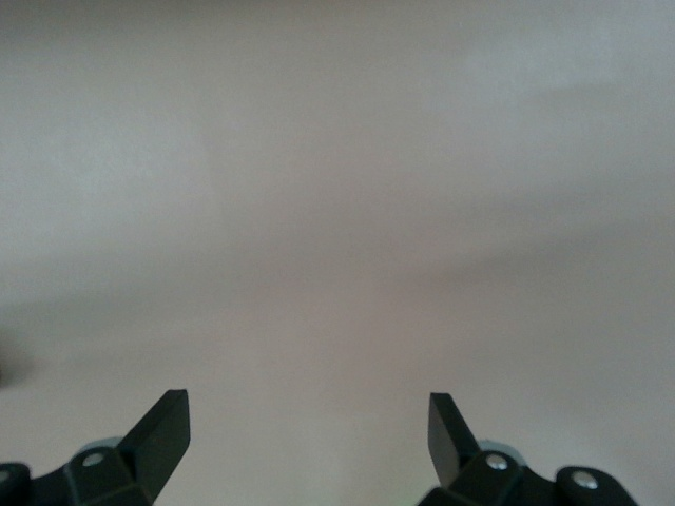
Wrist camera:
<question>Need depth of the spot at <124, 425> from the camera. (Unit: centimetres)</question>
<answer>Its depth is about 62.2 cm.</answer>
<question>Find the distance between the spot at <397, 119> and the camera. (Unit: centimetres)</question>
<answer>About 53.7 cm.</answer>
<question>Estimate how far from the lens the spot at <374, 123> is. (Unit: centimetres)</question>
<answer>Somewhere near 53.8 cm.</answer>
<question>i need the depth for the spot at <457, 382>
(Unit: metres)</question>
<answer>The spot at <457, 382> sits about 0.628 m away.</answer>
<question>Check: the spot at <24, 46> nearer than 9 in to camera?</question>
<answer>no</answer>
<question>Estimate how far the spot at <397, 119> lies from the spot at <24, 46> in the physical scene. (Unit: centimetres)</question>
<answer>Best guess: 47.2 cm.</answer>
